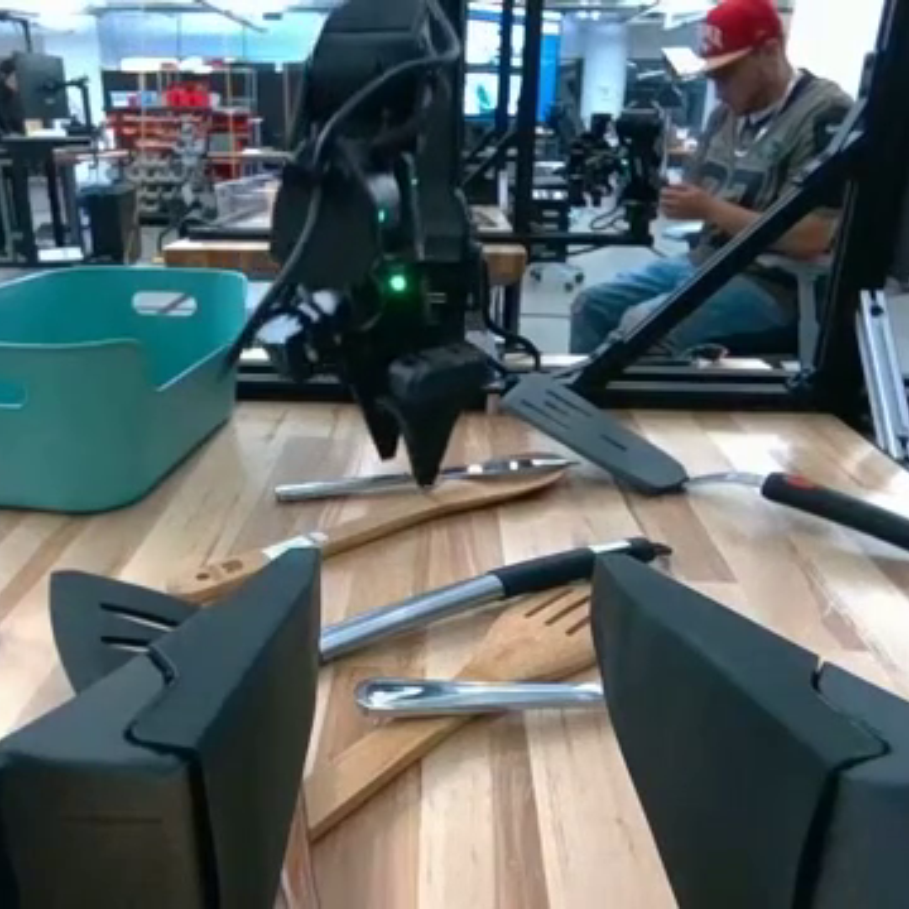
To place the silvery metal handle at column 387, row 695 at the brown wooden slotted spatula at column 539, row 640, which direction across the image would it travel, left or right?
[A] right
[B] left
A

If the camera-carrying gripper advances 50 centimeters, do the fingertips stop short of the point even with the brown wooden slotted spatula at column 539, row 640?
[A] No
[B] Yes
A

